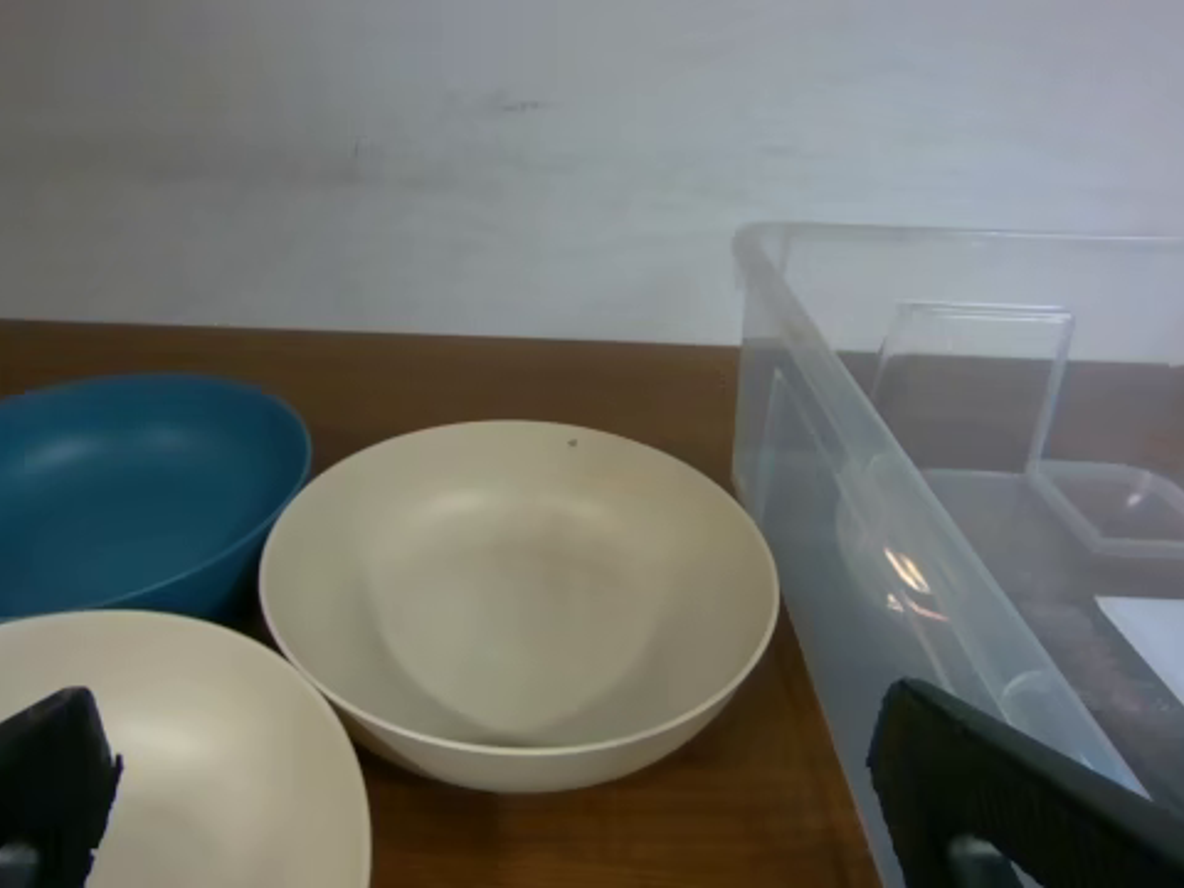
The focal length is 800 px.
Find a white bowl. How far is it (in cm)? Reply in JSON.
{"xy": [516, 580], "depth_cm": 37.1}
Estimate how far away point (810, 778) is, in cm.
28.5
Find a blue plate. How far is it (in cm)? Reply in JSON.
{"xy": [94, 494], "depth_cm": 42.6}
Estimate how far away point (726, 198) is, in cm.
56.4
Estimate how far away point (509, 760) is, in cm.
23.3
